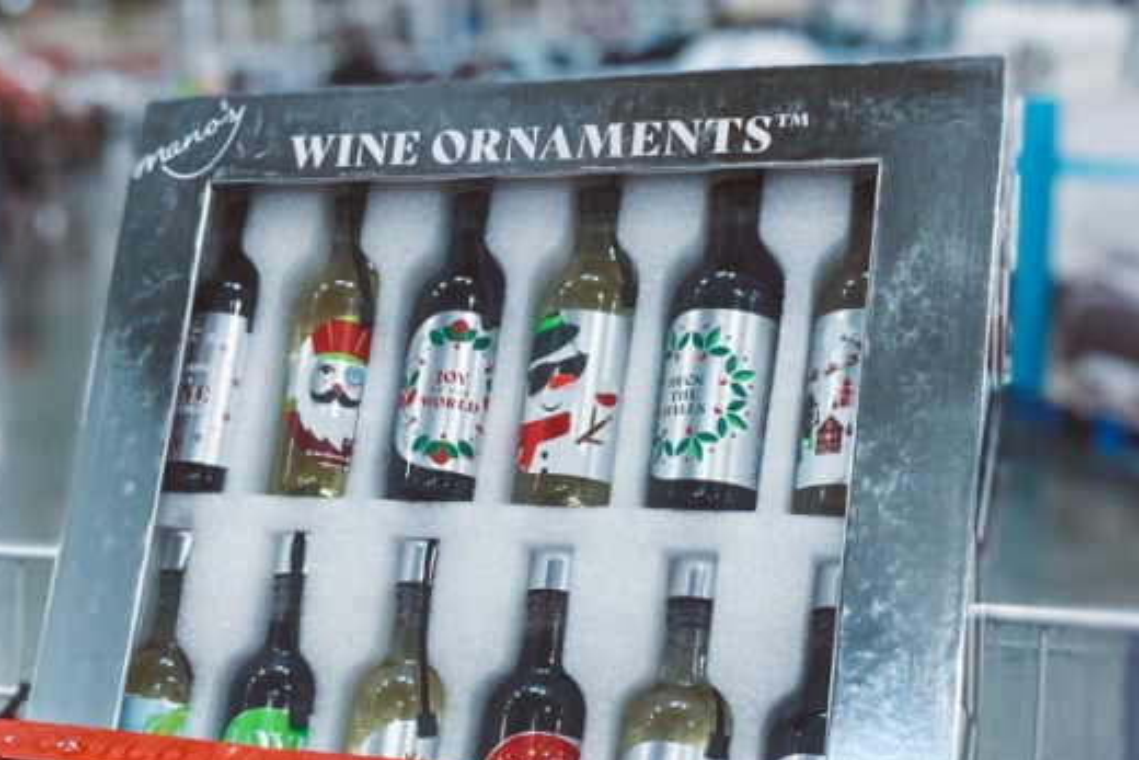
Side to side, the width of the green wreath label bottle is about 36 mm.
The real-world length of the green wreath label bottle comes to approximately 117 mm.
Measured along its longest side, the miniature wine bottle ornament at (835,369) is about 117 mm.
